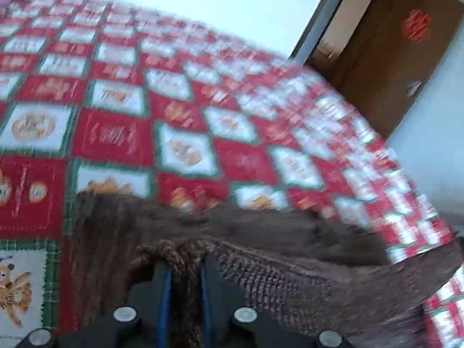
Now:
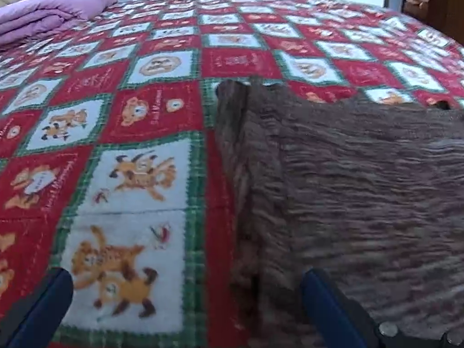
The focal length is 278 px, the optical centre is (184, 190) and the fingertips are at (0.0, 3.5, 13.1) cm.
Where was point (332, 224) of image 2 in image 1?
out of view
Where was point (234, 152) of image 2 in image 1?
[84, 285]
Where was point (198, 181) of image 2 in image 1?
[51, 308]
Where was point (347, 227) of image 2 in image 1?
out of view
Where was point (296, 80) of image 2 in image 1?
[166, 171]
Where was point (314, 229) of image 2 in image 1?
out of view
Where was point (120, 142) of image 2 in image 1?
out of view
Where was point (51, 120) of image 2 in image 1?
out of view
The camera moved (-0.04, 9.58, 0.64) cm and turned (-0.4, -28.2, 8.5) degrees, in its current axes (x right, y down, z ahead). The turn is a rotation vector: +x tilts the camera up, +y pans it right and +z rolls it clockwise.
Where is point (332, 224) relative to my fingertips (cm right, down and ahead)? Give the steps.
Same point in image 1: out of view, so can't triangulate
Estimated depth ≈ 13.8 cm
Right of the camera ≈ 8.2 cm
Down from the camera ≈ 1.9 cm
Offset = (right, down, depth) - fingertips = (8.2, 1.9, 13.8) - (0.0, 3.5, 13.1) = (8.2, -1.6, 0.7) cm
Is that point where the fingertips would close? no
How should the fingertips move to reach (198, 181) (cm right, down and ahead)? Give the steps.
Same point in image 1: (51, 308)
Lens distortion: too large to triangulate
Estimated depth ≈ 18.5 cm
Right of the camera = (x - centre x) * depth / focal length = (198 - 184) * 18.5 / 278 = 0.9 cm
Down from the camera = (y - centre y) * depth / focal length = (181 - 190) * 18.5 / 278 = -0.6 cm
Offset = (right, down, depth) - fingertips = (0.9, -0.6, 18.5) - (0.0, 3.5, 13.1) = (0.9, -4.1, 5.4) cm
Is that point where the fingertips would close? no
